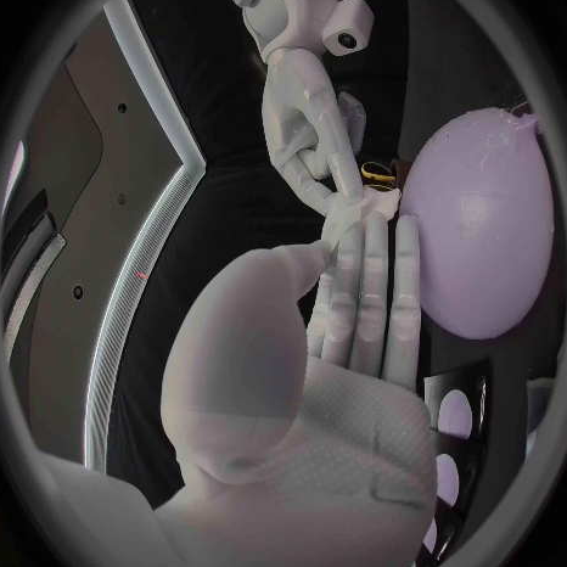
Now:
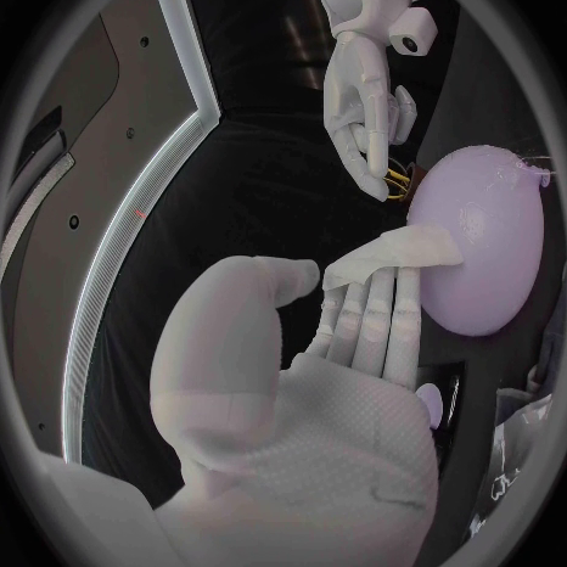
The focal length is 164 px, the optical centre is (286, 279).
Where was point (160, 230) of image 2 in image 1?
[162, 287]
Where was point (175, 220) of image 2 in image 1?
[176, 275]
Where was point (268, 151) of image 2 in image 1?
[255, 189]
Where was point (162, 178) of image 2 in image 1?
[158, 236]
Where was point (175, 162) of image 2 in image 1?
[169, 218]
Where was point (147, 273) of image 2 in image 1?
[155, 331]
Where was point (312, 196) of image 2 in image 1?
[303, 222]
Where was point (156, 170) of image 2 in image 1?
[152, 230]
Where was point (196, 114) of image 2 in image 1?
[182, 169]
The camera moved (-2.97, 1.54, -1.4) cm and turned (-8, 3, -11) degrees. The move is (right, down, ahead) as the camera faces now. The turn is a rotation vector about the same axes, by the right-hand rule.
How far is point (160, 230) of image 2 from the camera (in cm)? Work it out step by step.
Match in image 1: (162, 287)
Lens distortion: too large to triangulate
Estimated depth ≈ 91.7 cm
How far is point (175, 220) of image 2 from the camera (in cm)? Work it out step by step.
Match in image 1: (176, 275)
Lens distortion: too large to triangulate
Estimated depth ≈ 91.3 cm
